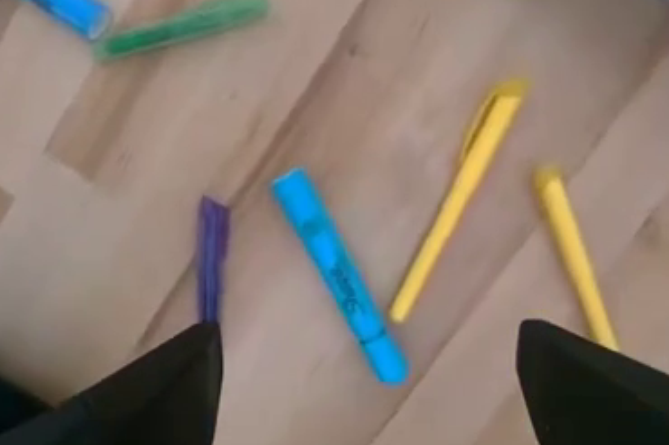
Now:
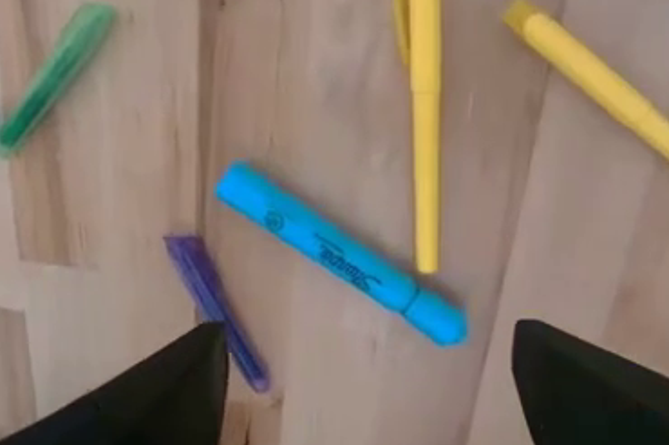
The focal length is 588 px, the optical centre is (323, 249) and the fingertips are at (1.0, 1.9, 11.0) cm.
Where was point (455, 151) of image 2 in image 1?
[458, 240]
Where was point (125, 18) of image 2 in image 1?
[271, 18]
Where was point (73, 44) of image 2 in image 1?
[221, 12]
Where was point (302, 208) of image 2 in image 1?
[334, 228]
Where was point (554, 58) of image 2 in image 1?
[551, 211]
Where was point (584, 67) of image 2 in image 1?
[566, 225]
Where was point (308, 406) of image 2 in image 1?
[238, 388]
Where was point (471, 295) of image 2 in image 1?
[416, 351]
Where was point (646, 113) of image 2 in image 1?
[587, 274]
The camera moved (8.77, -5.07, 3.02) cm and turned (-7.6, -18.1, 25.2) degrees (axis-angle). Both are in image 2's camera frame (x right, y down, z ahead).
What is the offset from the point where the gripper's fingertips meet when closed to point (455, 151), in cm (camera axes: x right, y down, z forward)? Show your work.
Same point in image 1: (458, 240)
Lens distortion: small
With the camera's turn undone = (458, 240) rotated by (7.6, 18.1, -25.2) degrees = (636, 46)
Shift in x = 636 − 455 = 181 px
Pixels from centre = 636 − 323 = 313 px
Depth = (focal length × move right − pixels from centre × move ahead) ÷ shift = (588 × 8.77 − 313 × 3.02) ÷ 181 = (5156.76 − 945.26) ÷ 181 = 4211.5 ÷ 181 = 23.3 cm
Right of the camera = (x − centre x) × depth ÷ focal length = (455 − 323) × 23.3 ÷ 588 = 5.2 cm
Down from the camera = (y − centre y) × depth ÷ focal length = (151 − 249) × 23.3 ÷ 588 = -3.9 cm
Offset = (right, down, depth) − fingertips = (5.2, -3.9, 23.3) − (1.0, 1.9, 11.0) = (4.2, -5.8, 12.3) cm
Between the fingers? no
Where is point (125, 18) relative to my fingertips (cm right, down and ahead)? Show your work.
Same point in image 1: (271, 18)
Lens distortion: small
With the camera's turn undone = (271, 18) rotated by (7.6, 18.1, -25.2) degrees = (338, -68)
Shift in x = 338 − 125 = 213 px
Pixels from centre = 338 − 323 = 15 px
Depth = (focal length × move right − pixels from centre × move ahead) ÷ shift = (588 × 8.77 − 15 × 3.02) ÷ 213 = (5156.76 − 45.3) ÷ 213 = 5111.46 ÷ 213 = 24.0 cm
Right of the camera = (x − centre x) × depth ÷ focal length = (125 − 323) × 24.0 ÷ 588 = -8.1 cm
Down from the camera = (y − centre y) × depth ÷ focal length = (18 − 249) × 24.0 ÷ 588 = -9.4 cm
Offset = (right, down, depth) − fingertips = (-8.1, -9.4, 24.0) − (1.0, 1.9, 11.0) = (-9.1, -11.3, 13.0) cm
Between the fingers? no
